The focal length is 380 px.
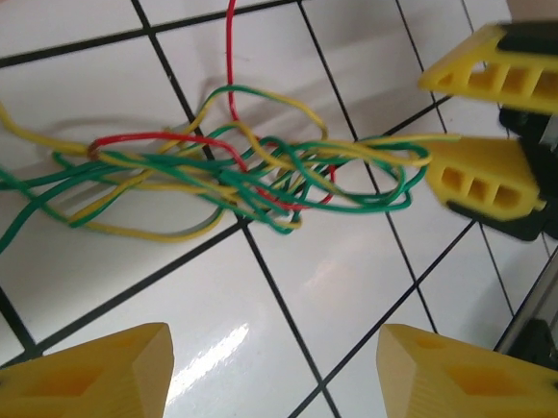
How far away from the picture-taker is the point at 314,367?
20.7 cm

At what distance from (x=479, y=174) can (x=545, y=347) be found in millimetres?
267

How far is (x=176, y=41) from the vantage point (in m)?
0.178

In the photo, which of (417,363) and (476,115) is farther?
(476,115)

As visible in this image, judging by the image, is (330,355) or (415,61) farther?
(415,61)

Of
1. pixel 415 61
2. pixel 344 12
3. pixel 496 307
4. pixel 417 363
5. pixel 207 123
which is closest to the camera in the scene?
pixel 417 363

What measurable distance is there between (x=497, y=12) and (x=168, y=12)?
0.355m

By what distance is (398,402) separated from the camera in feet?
0.269

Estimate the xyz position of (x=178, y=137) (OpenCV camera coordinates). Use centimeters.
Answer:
(-4.5, -3.2, 16.9)

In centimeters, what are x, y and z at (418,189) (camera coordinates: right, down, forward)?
(10.0, -1.4, 27.5)

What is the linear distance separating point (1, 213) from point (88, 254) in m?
0.033

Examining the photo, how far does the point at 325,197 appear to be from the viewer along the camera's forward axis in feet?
0.723

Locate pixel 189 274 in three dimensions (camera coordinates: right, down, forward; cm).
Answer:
(-4.1, 2.9, 17.1)

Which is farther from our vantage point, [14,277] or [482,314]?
[482,314]

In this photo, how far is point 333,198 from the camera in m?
0.226

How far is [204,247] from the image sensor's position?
177 millimetres

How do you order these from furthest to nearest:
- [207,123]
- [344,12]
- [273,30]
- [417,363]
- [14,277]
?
[344,12] → [273,30] → [207,123] → [14,277] → [417,363]

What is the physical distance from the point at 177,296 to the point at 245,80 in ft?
0.375

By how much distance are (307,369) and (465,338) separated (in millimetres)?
154

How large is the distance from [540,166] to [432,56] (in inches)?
6.50

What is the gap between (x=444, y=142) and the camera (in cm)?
19.2

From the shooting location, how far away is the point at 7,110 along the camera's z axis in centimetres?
13.6

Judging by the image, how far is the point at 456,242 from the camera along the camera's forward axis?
0.978 ft
